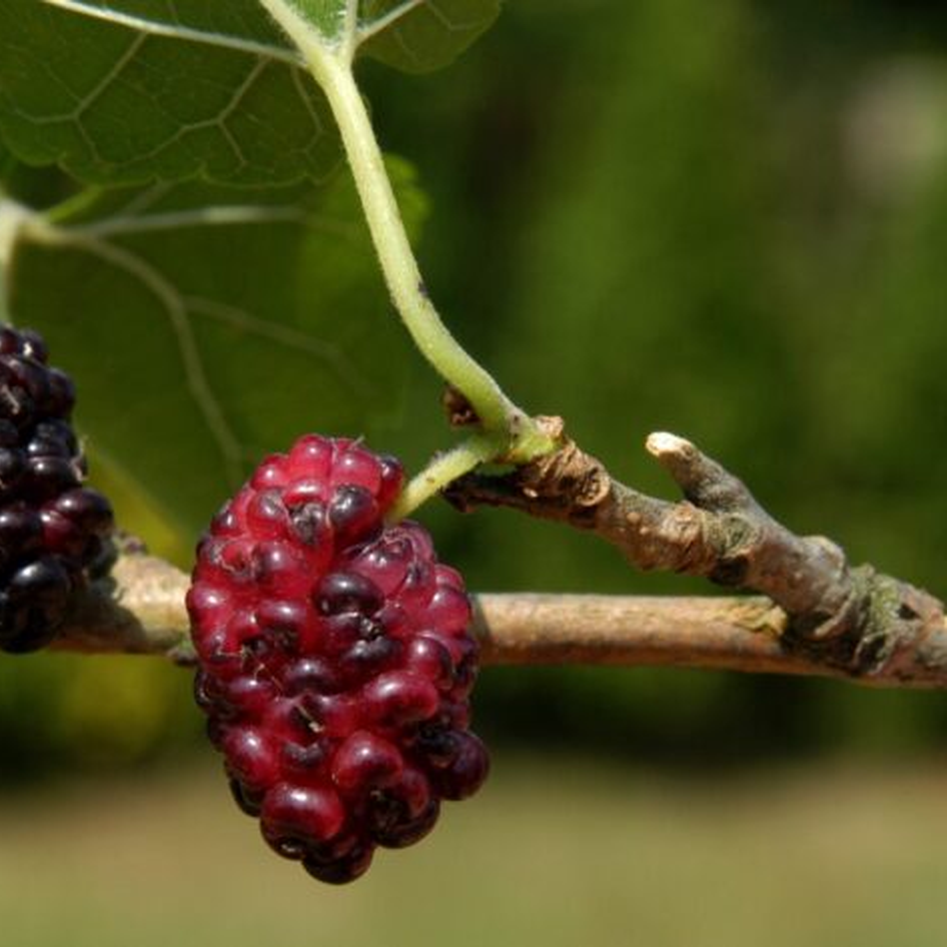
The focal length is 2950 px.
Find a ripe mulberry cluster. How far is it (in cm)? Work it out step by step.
Position in the image: (333, 661)
Opposite edges: (301, 441), (365, 869)
Span in the image = √((365 - 301)² + (869 - 441)²) = 433 px
Actual span ≈ 2.0 cm
Depth = focal length · actual span / span in the image = 2950 · 2.0 / 433 = 13.6 cm
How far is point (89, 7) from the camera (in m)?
0.16
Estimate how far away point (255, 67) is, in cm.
16.0
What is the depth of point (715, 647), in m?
0.16
